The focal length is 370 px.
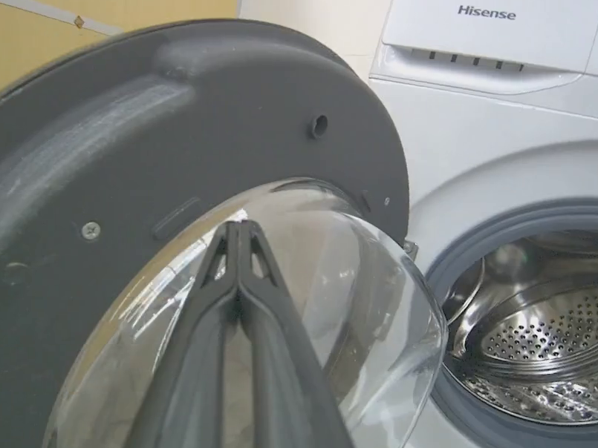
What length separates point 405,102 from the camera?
0.42 meters

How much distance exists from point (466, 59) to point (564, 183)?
164mm

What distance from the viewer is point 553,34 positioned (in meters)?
0.38

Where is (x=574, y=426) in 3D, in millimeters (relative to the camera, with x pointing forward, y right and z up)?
(489, 338, -251)

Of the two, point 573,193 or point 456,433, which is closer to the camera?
point 573,193

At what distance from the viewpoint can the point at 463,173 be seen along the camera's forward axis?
0.43 meters

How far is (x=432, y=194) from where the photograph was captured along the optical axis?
451 millimetres

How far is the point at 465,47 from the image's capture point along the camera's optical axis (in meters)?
0.40

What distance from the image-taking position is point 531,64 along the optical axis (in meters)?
0.38

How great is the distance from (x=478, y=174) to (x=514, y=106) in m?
0.08

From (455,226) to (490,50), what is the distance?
19.3 cm

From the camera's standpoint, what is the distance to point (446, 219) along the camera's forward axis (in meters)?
0.46

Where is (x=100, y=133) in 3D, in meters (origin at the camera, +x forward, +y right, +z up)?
(0.125, -0.074, 0.033)

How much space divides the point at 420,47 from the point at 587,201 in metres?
0.23

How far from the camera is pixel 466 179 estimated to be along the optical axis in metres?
0.43

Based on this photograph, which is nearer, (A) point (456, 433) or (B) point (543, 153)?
(B) point (543, 153)
